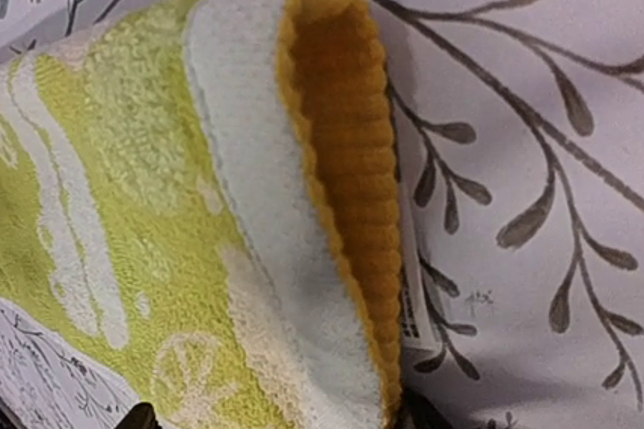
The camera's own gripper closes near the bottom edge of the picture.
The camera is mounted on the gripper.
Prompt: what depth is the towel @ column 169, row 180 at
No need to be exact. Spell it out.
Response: Ten centimetres

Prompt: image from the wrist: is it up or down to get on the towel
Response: Up

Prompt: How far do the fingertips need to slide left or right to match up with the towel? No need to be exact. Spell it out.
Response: Left two centimetres

